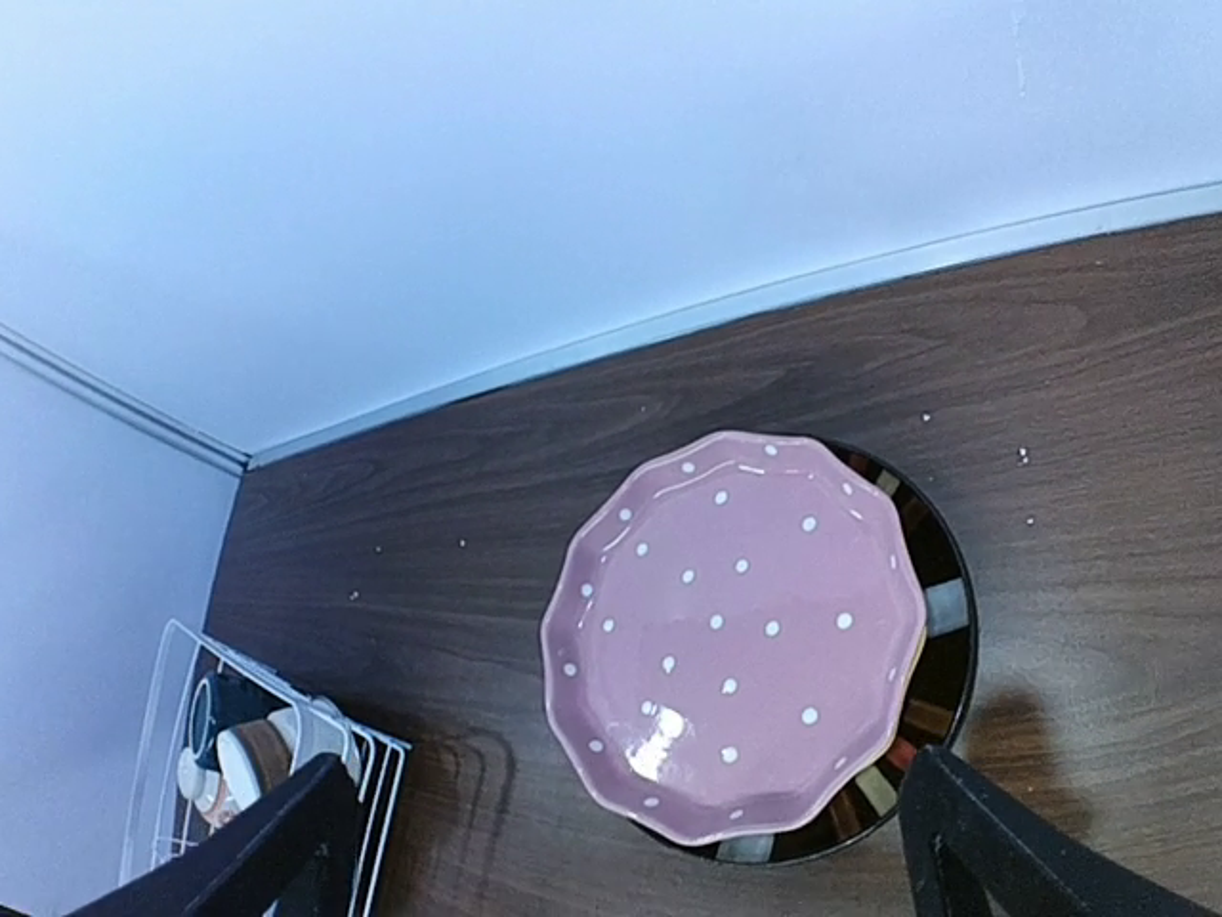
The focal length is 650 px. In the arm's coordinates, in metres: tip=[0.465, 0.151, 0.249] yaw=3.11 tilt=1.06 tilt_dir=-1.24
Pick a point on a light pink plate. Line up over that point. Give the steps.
Light pink plate: pixel (736, 616)
Going straight down, the gripper lands at: (883, 783)
Gap right in the image ≈ -0.055 m
Gap up in the image ≈ 0.085 m
Image right, in the arm's axes = (cos(yaw), sin(yaw)) = (cos(3.11), sin(3.11)) = (-1.000, 0.032)
Image up, in the arm's axes = (-sin(yaw), cos(yaw)) = (-0.032, -1.000)
Move = gap right · image right + gap up · image up = -0.055 · (-1.000, 0.032) + 0.085 · (-0.032, -1.000) = (0.052, -0.087) m
New position = tip + move = (0.465, 0.151) + (0.052, -0.087) = (0.517, 0.064) m
Distance to move = √(0.052² + (-0.087)²) = 0.101 m
Lined up already (within 0.02 m)? 0.101 ≥ 0.02, so no
